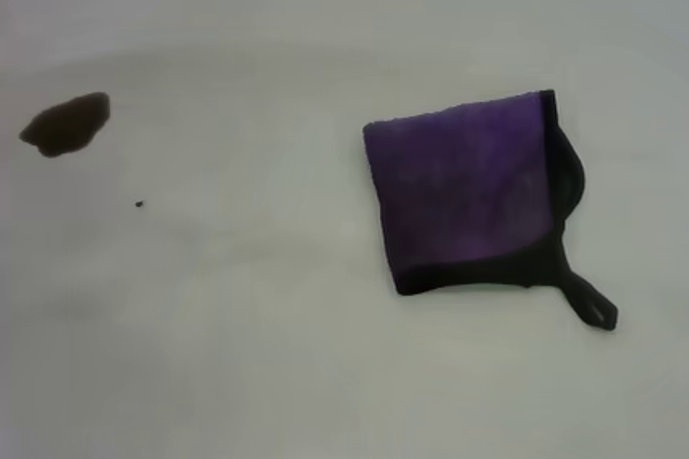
* **the stain at 63,122 estimated length:** 5.2 centimeters.
* **the stain at 63,122 depth from viewpoint:** 59.9 centimeters.
* **the rag at 466,193 range from camera:** 56.5 centimeters.
